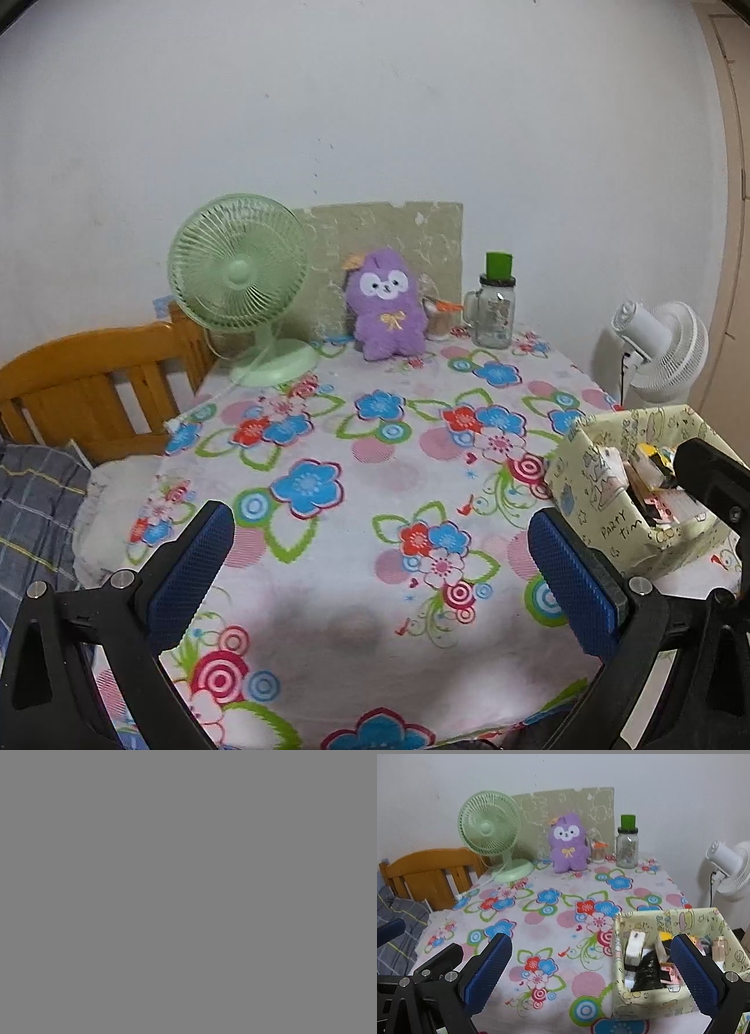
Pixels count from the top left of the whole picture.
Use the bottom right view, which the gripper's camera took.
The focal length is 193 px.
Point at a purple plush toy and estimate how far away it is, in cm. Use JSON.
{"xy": [567, 844], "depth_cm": 65.8}
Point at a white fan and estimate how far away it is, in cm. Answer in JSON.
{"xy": [734, 869], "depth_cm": 64.5}
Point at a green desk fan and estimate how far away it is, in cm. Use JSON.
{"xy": [487, 831], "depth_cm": 50.6}
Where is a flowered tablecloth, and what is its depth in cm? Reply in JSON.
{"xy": [545, 916], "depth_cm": 46.8}
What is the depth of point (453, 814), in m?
0.669
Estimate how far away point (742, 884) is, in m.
0.581
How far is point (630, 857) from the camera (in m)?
0.663
